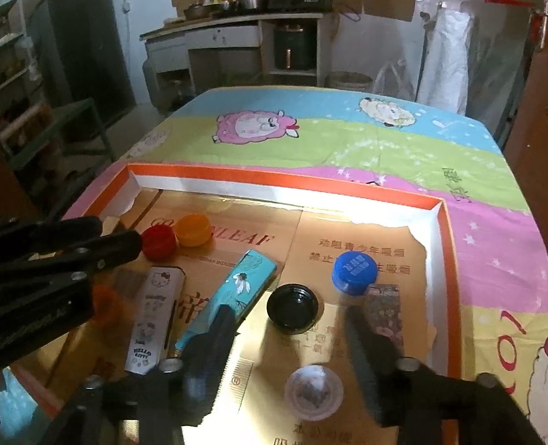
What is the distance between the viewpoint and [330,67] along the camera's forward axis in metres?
1.620

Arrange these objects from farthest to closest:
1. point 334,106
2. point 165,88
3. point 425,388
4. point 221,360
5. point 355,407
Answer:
point 165,88 → point 334,106 → point 355,407 → point 221,360 → point 425,388

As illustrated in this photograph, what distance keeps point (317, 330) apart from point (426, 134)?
309 mm

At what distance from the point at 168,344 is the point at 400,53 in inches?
77.16

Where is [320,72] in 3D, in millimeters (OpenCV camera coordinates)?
(248, -847, 1381)

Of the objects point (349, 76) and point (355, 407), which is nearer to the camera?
point (355, 407)

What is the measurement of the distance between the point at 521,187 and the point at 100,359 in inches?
38.89

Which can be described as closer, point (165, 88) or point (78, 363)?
point (78, 363)

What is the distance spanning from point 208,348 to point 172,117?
0.431 metres

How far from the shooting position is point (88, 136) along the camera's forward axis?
1.950 m

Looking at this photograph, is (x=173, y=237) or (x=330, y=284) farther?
(x=173, y=237)

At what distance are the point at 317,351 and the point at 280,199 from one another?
0.417 ft

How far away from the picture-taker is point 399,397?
62 millimetres

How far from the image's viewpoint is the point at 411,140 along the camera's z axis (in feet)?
1.019

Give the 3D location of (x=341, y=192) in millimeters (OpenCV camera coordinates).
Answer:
(51, -24, 209)

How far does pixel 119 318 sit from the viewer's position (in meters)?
0.167

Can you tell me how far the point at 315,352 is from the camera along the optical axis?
0.145 metres

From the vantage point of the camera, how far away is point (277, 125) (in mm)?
349

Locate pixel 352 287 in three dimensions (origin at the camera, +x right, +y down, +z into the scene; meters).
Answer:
(0.049, 0.040, 0.164)

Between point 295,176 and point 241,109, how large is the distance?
247mm

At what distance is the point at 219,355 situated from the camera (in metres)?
0.089

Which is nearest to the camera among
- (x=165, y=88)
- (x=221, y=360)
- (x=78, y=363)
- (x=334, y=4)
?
(x=221, y=360)

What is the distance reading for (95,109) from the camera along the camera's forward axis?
3.887 ft
